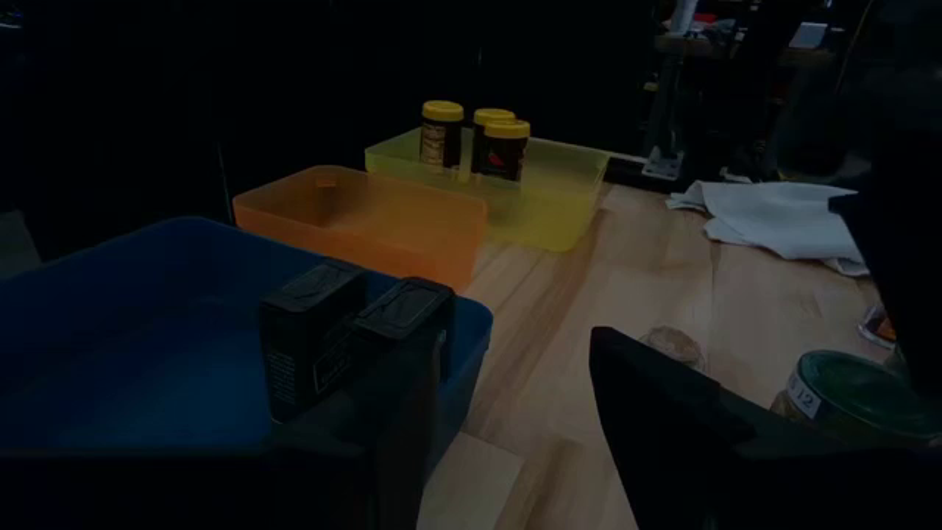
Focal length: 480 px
How far apart are the fingertips and the orange tray located at column 401, row 227?
=> 387 mm
Relative to my gripper, is the green-lidded jar located at column 845, row 396 on the left or the right?
=> right
Give the up/down error between the gripper's forward axis and the green-lidded jar located at column 845, row 396, measured in the wrist camera view.
=> down: 49 mm
What forward advance puts the fingertips level with the green-lidded jar located at column 845, row 396?
=> 53 mm
